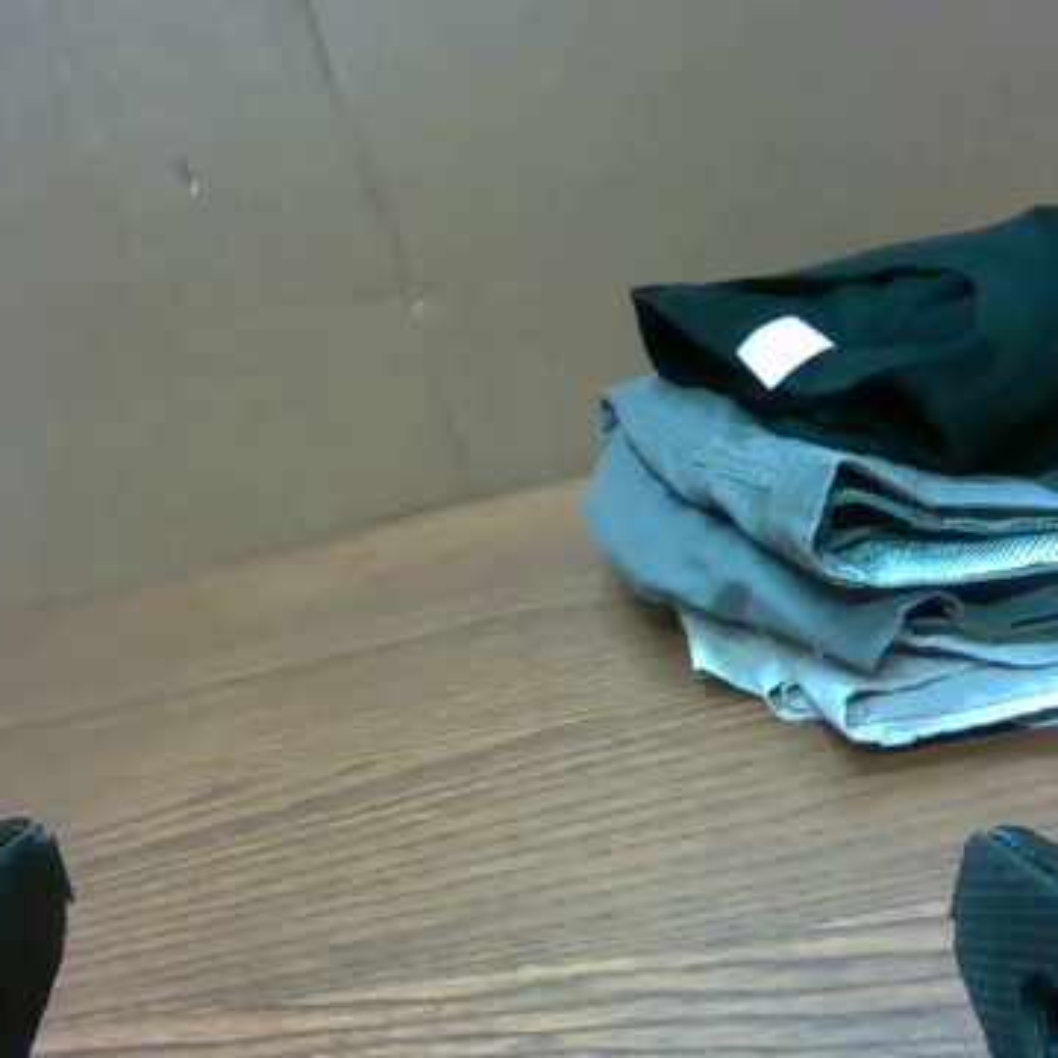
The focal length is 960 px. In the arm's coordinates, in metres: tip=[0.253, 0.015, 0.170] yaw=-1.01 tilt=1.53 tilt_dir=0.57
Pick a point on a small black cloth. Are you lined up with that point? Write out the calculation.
Small black cloth: pixel (1003, 324)
Where the gripper would land if it went straight down: below the picture
Offset right in the picture: about 0.168 m
Offset up in the picture: about 0.273 m
Picture right, in the arm's axes = (cos(yaw), sin(yaw)) = (cos(-1.01), sin(-1.01)) = (0.532, -0.847)
Picture up, in the arm's axes = (-sin(yaw), cos(yaw)) = (0.847, 0.532)
Move = offset right * picture right + offset up * picture up = 0.168 * (0.532, -0.847) + 0.273 * (0.847, 0.532) = (0.321, 0.003) m
Goal = tip + move = (0.253, 0.015) + (0.321, 0.003) = (0.574, 0.018) m
Distance to move = sqrt(0.321^2 + 0.003^2) = 0.321 m
Lined up (within 0.02 m)? 0.321 >= 0.02, so no
